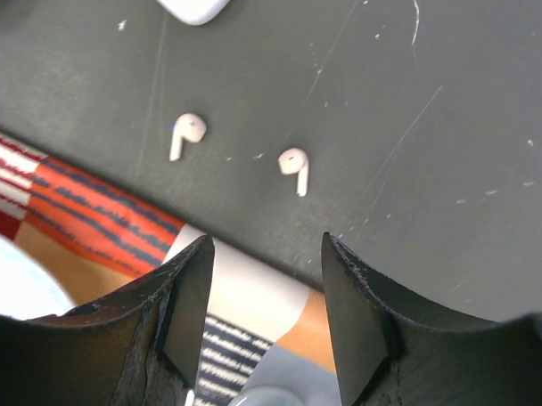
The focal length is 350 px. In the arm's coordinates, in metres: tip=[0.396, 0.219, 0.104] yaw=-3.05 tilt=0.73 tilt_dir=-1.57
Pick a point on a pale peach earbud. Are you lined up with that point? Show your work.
Pale peach earbud: pixel (292, 161)
Going straight down, the gripper lands at: (258, 206)
Offset right in the picture ≈ 0.020 m
Offset up in the picture ≈ 0.031 m
Picture right, in the arm's axes = (cos(yaw), sin(yaw)) = (cos(-3.05), sin(-3.05)) = (-0.996, -0.091)
Picture up, in the arm's axes = (-sin(yaw), cos(yaw)) = (0.091, -0.996)
Move = offset right * picture right + offset up * picture up = 0.020 * (-0.996, -0.091) + 0.031 * (0.091, -0.996) = (-0.017, -0.033) m
Goal = tip + move = (0.396, 0.219) + (-0.017, -0.033) = (0.379, 0.186) m
Distance to move = sqrt((-0.017)^2 + (-0.033)^2) = 0.037 m
Lined up (within 0.02 m)? 0.037 >= 0.02, so no
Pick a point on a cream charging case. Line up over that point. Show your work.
Cream charging case: pixel (193, 0)
Going straight down, the gripper lands at: (258, 206)
Offset right in the picture ≈ -0.037 m
Offset up in the picture ≈ 0.119 m
Picture right, in the arm's axes = (cos(yaw), sin(yaw)) = (cos(-3.05), sin(-3.05)) = (-0.996, -0.091)
Picture up, in the arm's axes = (-sin(yaw), cos(yaw)) = (0.091, -0.996)
Move = offset right * picture right + offset up * picture up = -0.037 * (-0.996, -0.091) + 0.119 * (0.091, -0.996) = (0.048, -0.115) m
Goal = tip + move = (0.396, 0.219) + (0.048, -0.115) = (0.444, 0.104) m
Distance to move = sqrt(0.048^2 + (-0.115)^2) = 0.125 m
Lined up to begin with (within 0.02 m)? 0.125 >= 0.02, so no
